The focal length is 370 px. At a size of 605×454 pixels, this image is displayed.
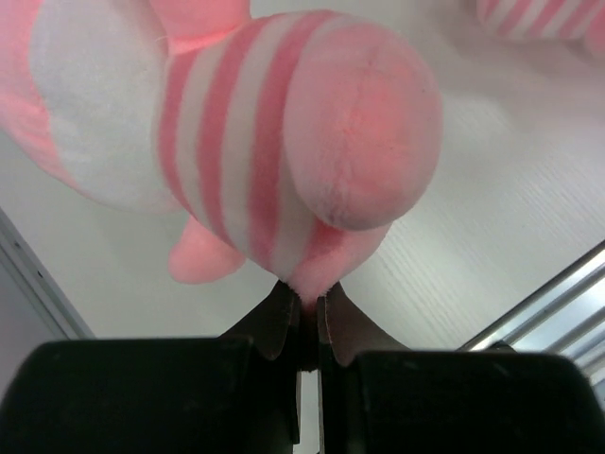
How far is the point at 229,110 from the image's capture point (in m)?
0.090

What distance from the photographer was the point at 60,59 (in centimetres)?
10.2

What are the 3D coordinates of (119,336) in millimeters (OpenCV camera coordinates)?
(-199, 115, 387)

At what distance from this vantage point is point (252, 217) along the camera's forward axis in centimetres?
9.7

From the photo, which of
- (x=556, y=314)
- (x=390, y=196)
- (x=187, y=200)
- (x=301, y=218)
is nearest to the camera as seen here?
(x=390, y=196)

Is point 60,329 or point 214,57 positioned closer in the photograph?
point 214,57

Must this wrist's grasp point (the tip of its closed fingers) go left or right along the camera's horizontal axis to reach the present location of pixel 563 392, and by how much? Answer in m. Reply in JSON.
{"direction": "right", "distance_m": 0.021}

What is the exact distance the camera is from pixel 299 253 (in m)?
0.098

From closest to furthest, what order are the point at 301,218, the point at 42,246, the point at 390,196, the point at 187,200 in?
the point at 390,196, the point at 301,218, the point at 187,200, the point at 42,246

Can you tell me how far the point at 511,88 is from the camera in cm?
33.3

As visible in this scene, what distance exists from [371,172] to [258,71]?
0.133ft

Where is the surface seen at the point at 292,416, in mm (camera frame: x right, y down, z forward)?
(-2, 31, 60)

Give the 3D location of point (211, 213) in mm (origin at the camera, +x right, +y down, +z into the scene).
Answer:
(-28, -4, 108)

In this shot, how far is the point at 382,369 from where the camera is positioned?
1.26 inches

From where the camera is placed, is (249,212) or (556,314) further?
(556,314)

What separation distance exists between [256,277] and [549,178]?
0.287m

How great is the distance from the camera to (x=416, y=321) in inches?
13.61

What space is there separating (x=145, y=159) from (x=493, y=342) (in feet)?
1.106

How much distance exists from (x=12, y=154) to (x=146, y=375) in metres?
0.494

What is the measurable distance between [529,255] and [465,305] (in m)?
0.073

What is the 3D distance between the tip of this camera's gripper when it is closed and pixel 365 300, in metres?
0.216

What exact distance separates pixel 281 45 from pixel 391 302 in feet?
0.983

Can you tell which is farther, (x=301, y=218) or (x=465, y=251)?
(x=465, y=251)

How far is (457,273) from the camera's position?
13.40 inches

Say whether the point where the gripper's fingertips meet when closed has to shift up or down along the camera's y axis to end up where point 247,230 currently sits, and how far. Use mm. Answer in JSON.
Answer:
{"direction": "up", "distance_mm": 18}

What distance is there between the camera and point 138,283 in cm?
38.4

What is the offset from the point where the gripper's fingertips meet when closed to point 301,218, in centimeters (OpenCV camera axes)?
(-0.2, -2.1, -5.9)
